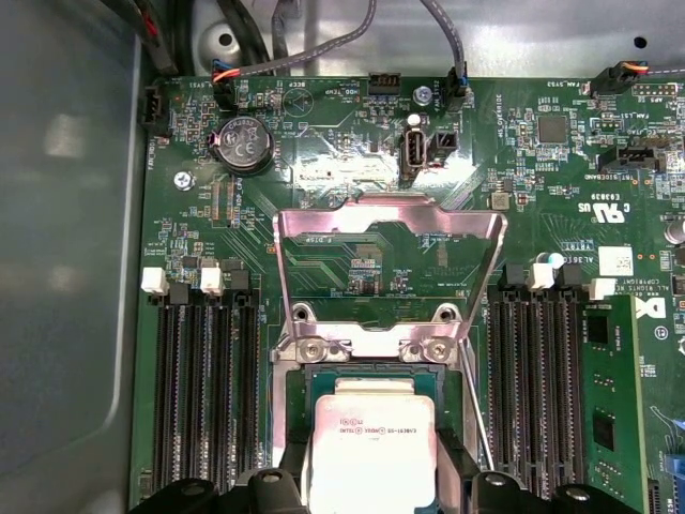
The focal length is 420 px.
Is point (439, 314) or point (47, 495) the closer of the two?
point (47, 495)

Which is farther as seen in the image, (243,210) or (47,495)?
(243,210)

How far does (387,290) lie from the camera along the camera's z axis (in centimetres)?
16.3

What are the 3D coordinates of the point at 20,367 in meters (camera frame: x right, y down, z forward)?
(-0.083, 0.027, 0.107)

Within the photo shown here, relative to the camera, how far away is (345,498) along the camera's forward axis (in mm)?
144

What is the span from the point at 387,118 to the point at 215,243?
85mm

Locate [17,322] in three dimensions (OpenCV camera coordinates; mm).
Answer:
(-83, 15, 106)

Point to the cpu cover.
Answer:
(387, 210)

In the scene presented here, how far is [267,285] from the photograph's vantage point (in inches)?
6.41

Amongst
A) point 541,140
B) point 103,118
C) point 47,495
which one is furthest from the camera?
point 541,140

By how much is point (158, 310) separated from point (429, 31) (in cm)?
16.5

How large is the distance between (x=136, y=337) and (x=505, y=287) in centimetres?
13.8

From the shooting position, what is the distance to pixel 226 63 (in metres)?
0.19

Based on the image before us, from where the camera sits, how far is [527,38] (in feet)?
0.61

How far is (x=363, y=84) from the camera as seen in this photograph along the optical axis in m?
0.17

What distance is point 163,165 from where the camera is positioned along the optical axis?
16.8 centimetres

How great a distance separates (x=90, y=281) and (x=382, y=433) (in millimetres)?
111

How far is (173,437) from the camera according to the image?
15.5 cm
